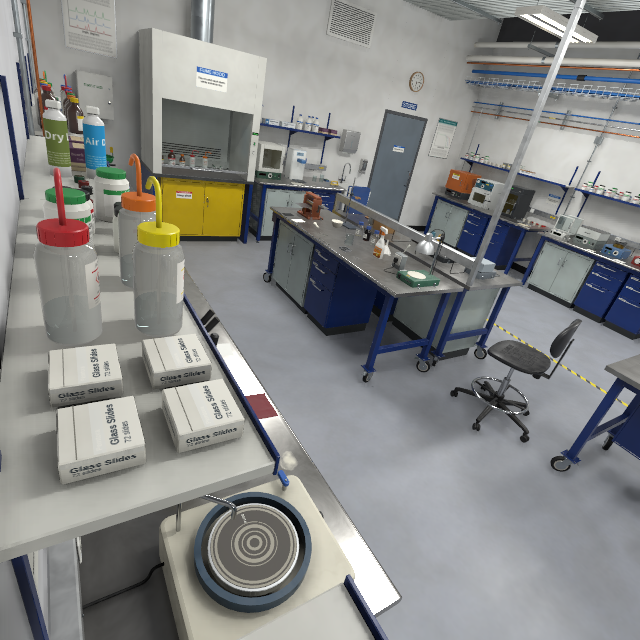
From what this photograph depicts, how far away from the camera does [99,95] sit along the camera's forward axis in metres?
4.70

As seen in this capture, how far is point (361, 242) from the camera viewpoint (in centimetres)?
389.6

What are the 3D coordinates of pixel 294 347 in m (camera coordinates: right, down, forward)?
(-0.235, 0.254, 3.702)

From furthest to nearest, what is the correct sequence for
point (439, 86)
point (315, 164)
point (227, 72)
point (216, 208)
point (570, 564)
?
point (439, 86), point (315, 164), point (216, 208), point (227, 72), point (570, 564)

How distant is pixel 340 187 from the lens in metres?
6.41

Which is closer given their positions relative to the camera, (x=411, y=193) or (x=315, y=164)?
(x=315, y=164)

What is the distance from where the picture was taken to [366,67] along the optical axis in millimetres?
6318

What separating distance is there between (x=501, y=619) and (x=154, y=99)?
17.638 ft

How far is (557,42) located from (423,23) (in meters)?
2.03

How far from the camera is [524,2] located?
508.9cm

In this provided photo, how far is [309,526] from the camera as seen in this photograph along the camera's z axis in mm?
1063

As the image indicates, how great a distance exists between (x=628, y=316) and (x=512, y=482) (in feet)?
13.41

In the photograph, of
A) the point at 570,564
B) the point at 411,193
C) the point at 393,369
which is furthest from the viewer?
the point at 411,193

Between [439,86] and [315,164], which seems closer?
[315,164]

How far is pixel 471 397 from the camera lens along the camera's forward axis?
353.2 cm

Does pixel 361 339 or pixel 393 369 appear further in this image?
pixel 361 339

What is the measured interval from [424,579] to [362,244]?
272.9 centimetres

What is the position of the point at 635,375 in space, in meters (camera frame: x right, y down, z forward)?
(1.963, 0.345, 2.496)

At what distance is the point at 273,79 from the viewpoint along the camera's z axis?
5716mm

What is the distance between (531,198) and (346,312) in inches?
193.07

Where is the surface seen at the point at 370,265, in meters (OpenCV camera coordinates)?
(0.421, -0.455, 3.348)

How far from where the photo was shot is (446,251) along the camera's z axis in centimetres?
351.4

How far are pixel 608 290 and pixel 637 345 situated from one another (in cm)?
81.9
